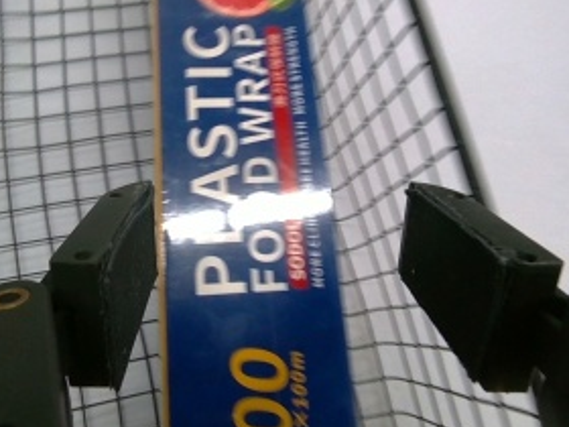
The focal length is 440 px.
Question: From where this photo was taken, how far away is pixel x=25, y=92?
Answer: I'd estimate 18.7 cm.

Question: How far away from the viewer does pixel x=21, y=171 sit?
Answer: Roughly 17.9 cm.

Question: If you measured straight from pixel x=393, y=364 to pixel x=149, y=27 with a ruler, what would you get?
Answer: 19.0 cm or so.

Question: How far away from the viewer does pixel x=533, y=200 sit?
Answer: I'd estimate 22.2 cm.

Question: How far is pixel x=149, y=27 from where the picture was taken?
Answer: It's about 20.6 cm away.

Question: Give me the depth of pixel x=137, y=43.
Answer: The depth is 20.3 cm.

